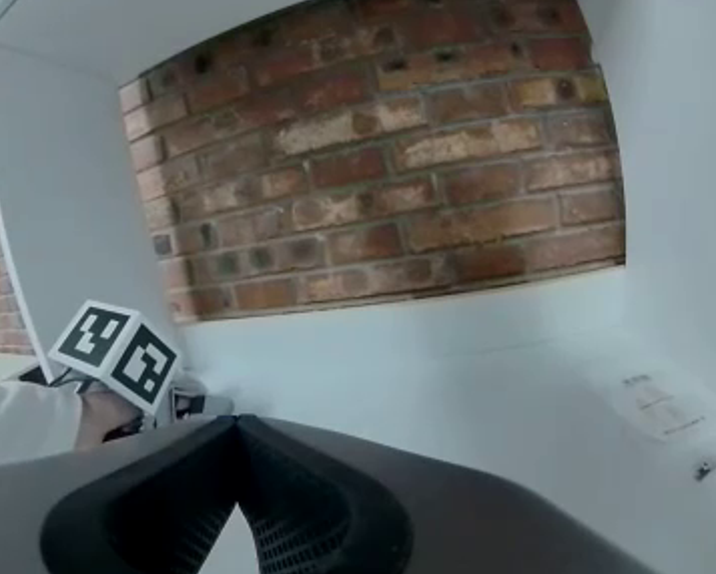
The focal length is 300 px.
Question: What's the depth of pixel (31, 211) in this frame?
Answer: 185 millimeters

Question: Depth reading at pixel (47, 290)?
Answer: 206 millimeters

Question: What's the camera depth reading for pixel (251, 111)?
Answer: 404 millimeters

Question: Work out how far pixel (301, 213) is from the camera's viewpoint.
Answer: 454 millimeters

